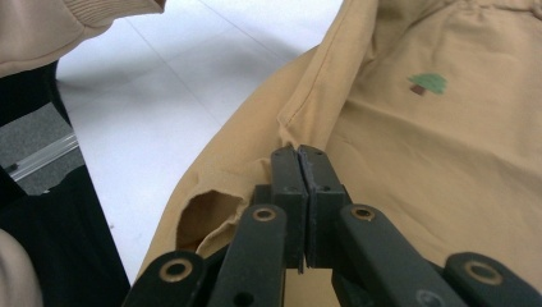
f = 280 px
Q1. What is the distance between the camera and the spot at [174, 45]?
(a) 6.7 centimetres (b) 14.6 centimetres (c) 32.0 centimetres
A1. (c)

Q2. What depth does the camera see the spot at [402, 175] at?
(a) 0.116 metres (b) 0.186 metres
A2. (b)

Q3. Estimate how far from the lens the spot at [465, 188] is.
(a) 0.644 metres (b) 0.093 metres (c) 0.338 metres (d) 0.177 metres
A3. (d)

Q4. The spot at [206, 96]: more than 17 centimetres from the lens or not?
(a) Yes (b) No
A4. (a)

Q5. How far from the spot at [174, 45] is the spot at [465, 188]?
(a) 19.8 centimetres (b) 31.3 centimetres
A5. (b)

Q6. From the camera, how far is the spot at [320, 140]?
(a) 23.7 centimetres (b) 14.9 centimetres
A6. (b)

